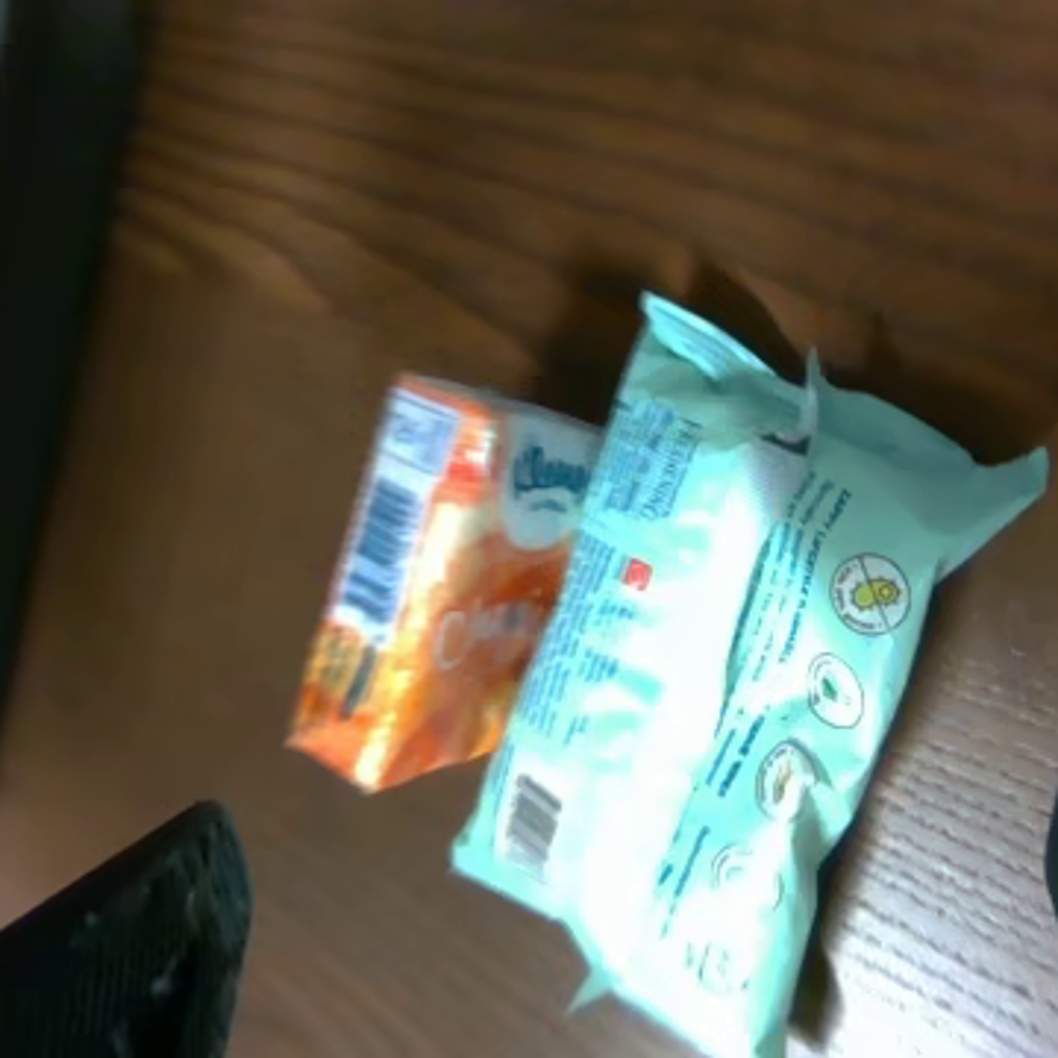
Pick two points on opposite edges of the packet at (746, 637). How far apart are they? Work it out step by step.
Real size: about 12.4 cm
Opposite edges: (604, 992), (845, 392)
Size in pixels = sqrt((845 - 604)^2 + (992 - 392)^2) = 647 px
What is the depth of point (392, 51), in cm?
24.9
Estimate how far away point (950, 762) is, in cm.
17.3
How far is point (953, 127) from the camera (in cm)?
17.7
